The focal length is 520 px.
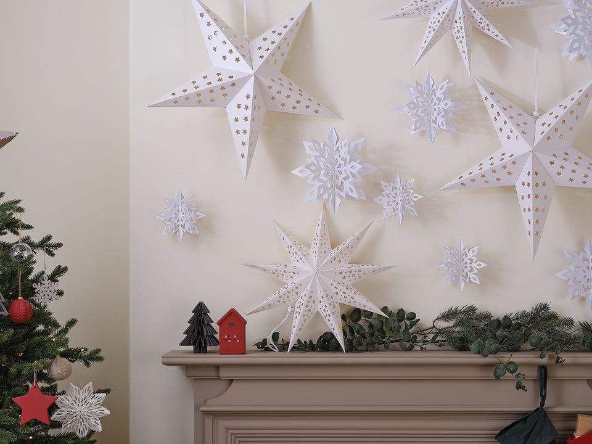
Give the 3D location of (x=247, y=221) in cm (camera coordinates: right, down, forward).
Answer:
(-17, 0, 182)

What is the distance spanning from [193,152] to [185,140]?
0.05 meters

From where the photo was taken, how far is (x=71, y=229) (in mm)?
1894

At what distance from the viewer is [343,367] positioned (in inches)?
65.2

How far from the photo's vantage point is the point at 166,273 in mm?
1832

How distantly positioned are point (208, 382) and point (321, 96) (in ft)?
3.43

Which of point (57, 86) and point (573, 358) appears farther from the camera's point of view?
point (57, 86)

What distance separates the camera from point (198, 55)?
6.08 feet

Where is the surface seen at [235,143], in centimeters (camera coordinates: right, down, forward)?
(-20, -26, 172)

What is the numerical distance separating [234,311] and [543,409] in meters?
1.01

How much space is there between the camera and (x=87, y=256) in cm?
191

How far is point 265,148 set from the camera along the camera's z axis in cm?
182

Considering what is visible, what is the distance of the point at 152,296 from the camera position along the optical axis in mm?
1830

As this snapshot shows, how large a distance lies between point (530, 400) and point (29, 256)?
1558 millimetres

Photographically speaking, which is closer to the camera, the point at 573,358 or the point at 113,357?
the point at 573,358

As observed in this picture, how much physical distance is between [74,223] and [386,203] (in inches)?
44.2

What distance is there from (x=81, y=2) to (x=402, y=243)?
1.50m

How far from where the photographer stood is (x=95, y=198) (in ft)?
6.33

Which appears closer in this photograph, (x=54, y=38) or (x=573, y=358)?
(x=573, y=358)

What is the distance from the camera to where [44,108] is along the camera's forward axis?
190cm

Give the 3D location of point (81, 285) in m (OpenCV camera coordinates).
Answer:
(-0.78, 0.23, 1.89)
